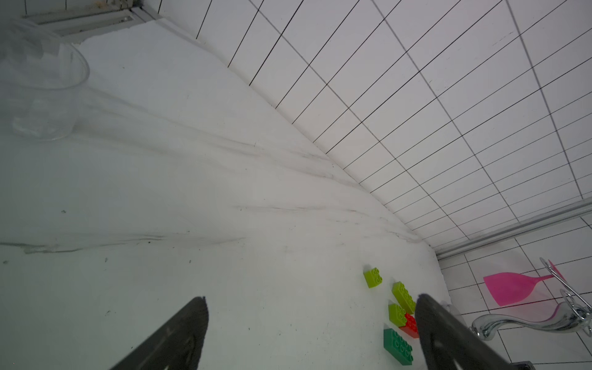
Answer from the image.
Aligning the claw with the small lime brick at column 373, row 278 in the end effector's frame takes 15 cm to the right and 29 cm down.
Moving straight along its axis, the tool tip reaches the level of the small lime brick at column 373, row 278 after 26 cm.
